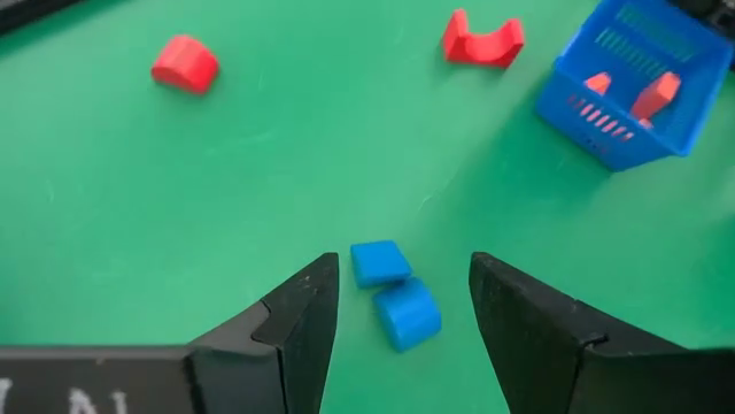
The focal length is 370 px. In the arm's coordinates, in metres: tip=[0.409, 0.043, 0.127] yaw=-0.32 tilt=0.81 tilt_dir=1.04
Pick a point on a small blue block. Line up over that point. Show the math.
Small blue block: pixel (409, 314)
Spot straight below the gripper: (342, 331)
Error right in the image ≈ 0.036 m
Error up in the image ≈ 0.008 m
Image right, in the arm's axes = (cos(yaw), sin(yaw)) = (cos(-0.32), sin(-0.32)) = (0.949, -0.315)
Image up, in the arm's axes = (-sin(yaw), cos(yaw)) = (0.315, 0.949)
Move = error right × image right + error up × image up = 0.036 × (0.949, -0.315) + 0.008 × (0.315, 0.949) = (0.037, -0.004) m
Target = tip + move = (0.409, 0.043) + (0.037, -0.004) = (0.446, 0.039) m
Distance to move = √(0.037² + (-0.004)²) = 0.037 m
Already lined up (within 0.02 m)? 0.037 ≥ 0.02, so no
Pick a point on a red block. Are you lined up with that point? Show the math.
Red block: pixel (185, 68)
Spot straight below the gripper: (342, 331)
Error right in the image ≈ -0.116 m
Error up in the image ≈ 0.166 m
Image right, in the arm's axes = (cos(yaw), sin(yaw)) = (cos(-0.32), sin(-0.32)) = (0.949, -0.315)
Image up, in the arm's axes = (-sin(yaw), cos(yaw)) = (0.315, 0.949)
Move = error right × image right + error up × image up = -0.116 × (0.949, -0.315) + 0.166 × (0.315, 0.949) = (-0.058, 0.194) m
Target = tip + move = (0.409, 0.043) + (-0.058, 0.194) = (0.351, 0.237) m
Distance to move = √((-0.058)² + 0.194²) = 0.202 m
Lined up (within 0.02 m)? 0.202 ≥ 0.02, so no
